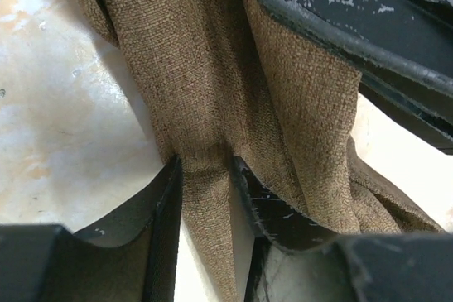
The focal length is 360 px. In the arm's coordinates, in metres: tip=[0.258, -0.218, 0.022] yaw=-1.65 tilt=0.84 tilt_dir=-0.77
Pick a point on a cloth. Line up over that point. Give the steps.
Cloth: pixel (249, 93)
Where the gripper would land: (205, 165)
Error right in the picture ≈ 0.018 m
Error up in the picture ≈ 0.029 m
Picture right, in the arm's axes = (cos(yaw), sin(yaw)) = (cos(-1.65), sin(-1.65)) = (-0.079, -0.997)
Picture up, in the arm's axes = (-sin(yaw), cos(yaw)) = (0.997, -0.079)
Move = error right × picture right + error up × picture up = 0.018 × (-0.079, -0.997) + 0.029 × (0.997, -0.079) = (0.027, -0.020) m
Target = tip + move = (0.258, -0.218) + (0.027, -0.020) = (0.285, -0.238) m
Distance to move = √(0.027² + (-0.020)²) = 0.034 m
Lined up before moving (within 0.02 m)? 0.034 ≥ 0.02, so no
